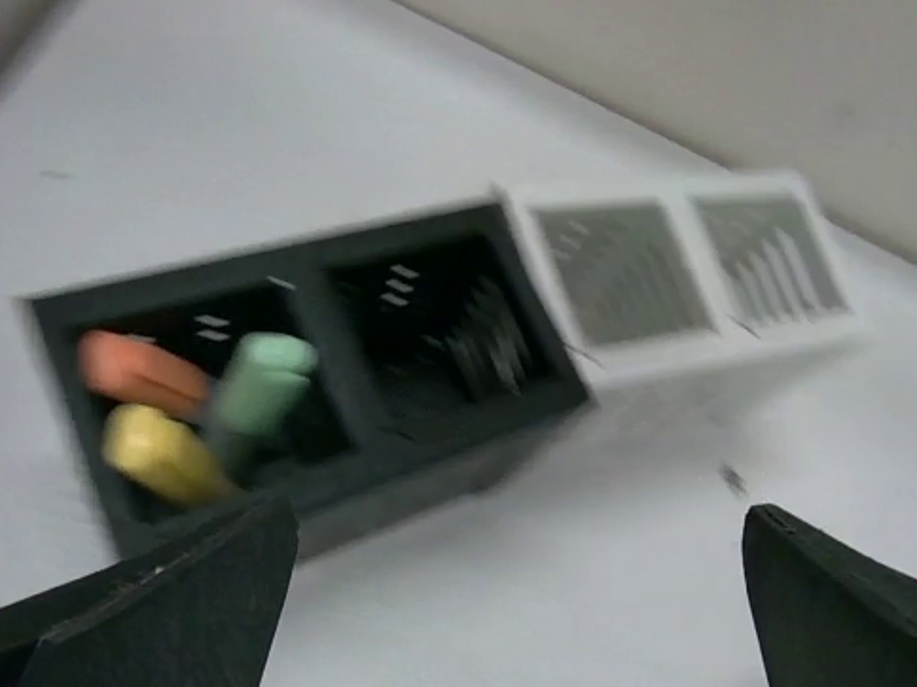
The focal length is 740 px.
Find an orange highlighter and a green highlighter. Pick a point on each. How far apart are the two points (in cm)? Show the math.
Orange highlighter: pixel (129, 371), depth ≈ 25.4 cm
Green highlighter: pixel (266, 381), depth ≈ 27.1 cm
Gap across the image ≈ 4.2 cm
Depth gap = 27.1 − 25.4 = 1.7 cm
Distance = √(gap across the image² + depth gap²) = √(4.2² + 1.7²) = 4.5 cm
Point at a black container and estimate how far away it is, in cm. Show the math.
Position in the image: (404, 424)
Edges: (79, 446), (560, 342)
Span in the image = √((560 − 79)² + (446 − 342)²) = 492 px
True span ≈ 18.6 cm
Distance from the camera = focal length × true span ÷ span in the image = 740 × 18.6 ÷ 492 = 28.0 cm
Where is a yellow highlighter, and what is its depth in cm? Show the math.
Position in the image: (152, 447)
Edges: (150, 488), (186, 428)
Span in the image = √((186 − 150)² + (488 − 428)²) = 70 px
True span ≈ 2.4 cm
Distance from the camera = focal length × true span ÷ span in the image = 740 × 2.4 ÷ 70 = 25.4 cm
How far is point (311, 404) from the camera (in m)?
0.293
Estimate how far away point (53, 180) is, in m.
0.402
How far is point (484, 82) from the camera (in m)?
0.529
